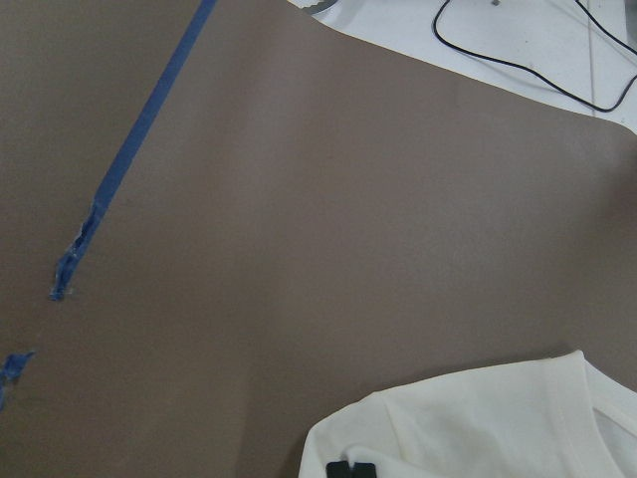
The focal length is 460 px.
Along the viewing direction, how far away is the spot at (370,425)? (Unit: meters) That's 0.243 m.
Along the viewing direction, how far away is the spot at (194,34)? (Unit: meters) That's 0.330 m.
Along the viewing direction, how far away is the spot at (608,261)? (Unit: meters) That's 0.322 m.
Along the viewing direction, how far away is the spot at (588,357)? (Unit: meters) That's 0.288 m.
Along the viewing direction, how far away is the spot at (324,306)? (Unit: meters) That's 0.267 m.
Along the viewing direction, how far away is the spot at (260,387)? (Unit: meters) That's 0.241 m.
